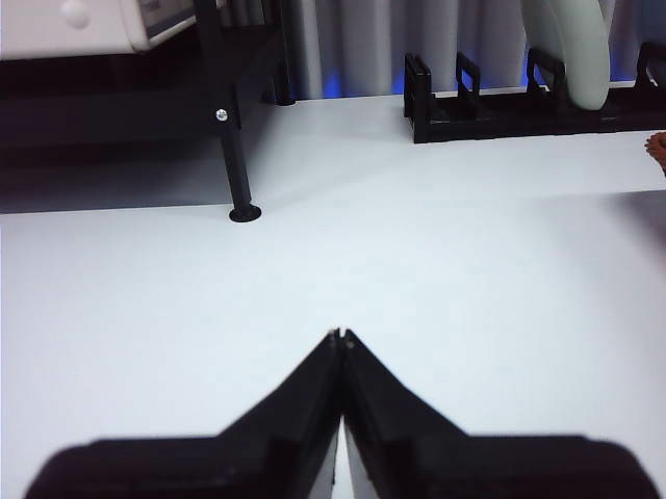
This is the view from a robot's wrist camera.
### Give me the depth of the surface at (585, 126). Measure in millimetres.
544 mm.

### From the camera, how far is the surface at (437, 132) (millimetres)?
Estimated at 552 mm.

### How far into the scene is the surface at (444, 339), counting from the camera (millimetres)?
I'd say 281 mm.

